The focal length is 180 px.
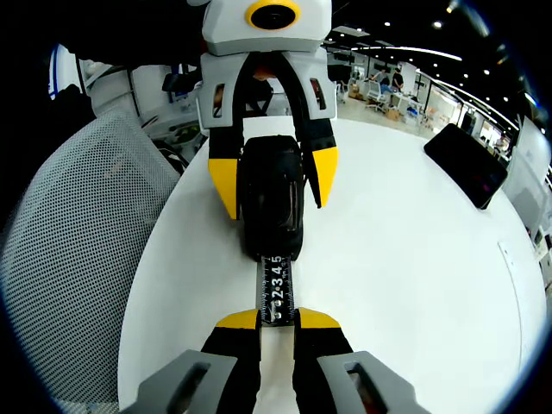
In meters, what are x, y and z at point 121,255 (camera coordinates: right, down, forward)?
(-0.184, 0.042, 0.155)

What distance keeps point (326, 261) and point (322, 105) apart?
128 mm

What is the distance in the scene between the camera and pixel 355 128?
1.247 feet

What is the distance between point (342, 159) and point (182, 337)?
0.303 metres

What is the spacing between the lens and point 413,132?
250.4cm

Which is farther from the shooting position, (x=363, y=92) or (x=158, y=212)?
(x=363, y=92)

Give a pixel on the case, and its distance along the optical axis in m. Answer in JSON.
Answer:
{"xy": [272, 194], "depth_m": 0.119}

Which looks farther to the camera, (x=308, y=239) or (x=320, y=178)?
(x=308, y=239)

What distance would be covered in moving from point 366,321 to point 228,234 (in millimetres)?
149

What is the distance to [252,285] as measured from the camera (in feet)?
0.463

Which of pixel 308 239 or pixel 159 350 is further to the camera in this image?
pixel 308 239

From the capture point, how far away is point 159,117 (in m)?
0.992

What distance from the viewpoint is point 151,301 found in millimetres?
126

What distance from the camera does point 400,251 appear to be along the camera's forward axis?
15.6 cm

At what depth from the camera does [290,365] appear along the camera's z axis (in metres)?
0.099

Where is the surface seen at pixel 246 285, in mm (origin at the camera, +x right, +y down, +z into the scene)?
(-25, 53, 142)

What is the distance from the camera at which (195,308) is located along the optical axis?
0.414 ft

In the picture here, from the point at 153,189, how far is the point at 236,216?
0.548 feet
